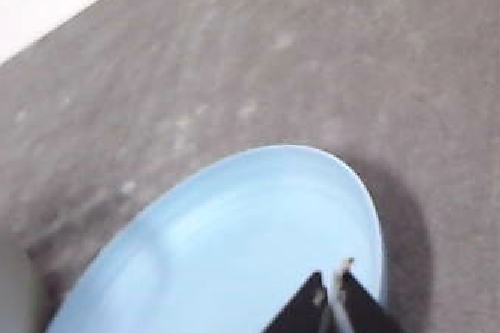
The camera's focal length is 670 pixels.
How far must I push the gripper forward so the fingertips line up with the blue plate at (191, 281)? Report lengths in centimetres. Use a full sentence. The fingertips would draw level with the blue plate at (191, 281) after a forward move of 18.6 cm.
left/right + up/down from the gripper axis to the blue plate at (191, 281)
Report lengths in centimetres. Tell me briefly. Shift 7.2 cm left and 11.2 cm down.
